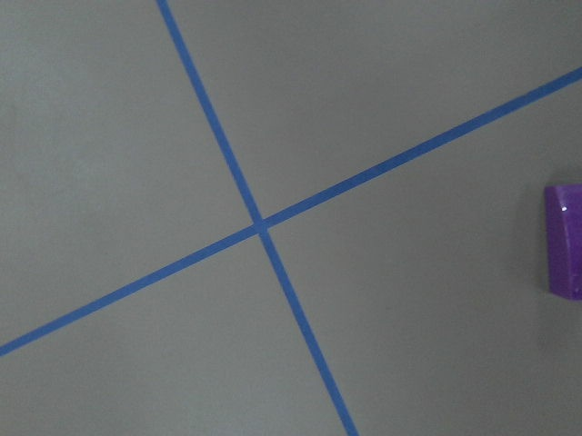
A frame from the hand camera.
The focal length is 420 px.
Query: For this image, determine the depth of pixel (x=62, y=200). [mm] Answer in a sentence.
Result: Pixel (x=62, y=200) lies at roughly 438 mm from the camera.
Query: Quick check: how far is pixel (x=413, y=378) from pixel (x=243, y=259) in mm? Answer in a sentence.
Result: Between pixel (x=413, y=378) and pixel (x=243, y=259), the distance is 195 mm.
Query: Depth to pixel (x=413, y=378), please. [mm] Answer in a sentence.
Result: The camera sees pixel (x=413, y=378) at a depth of 392 mm.
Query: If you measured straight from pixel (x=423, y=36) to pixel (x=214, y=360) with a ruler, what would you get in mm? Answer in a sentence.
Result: The distance of pixel (x=423, y=36) from pixel (x=214, y=360) is about 367 mm.
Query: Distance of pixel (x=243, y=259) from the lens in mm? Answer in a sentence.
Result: Relative to the camera, pixel (x=243, y=259) sits at a depth of 413 mm.
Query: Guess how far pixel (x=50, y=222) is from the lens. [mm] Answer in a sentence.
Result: The estimated depth of pixel (x=50, y=222) from the camera is 440 mm.
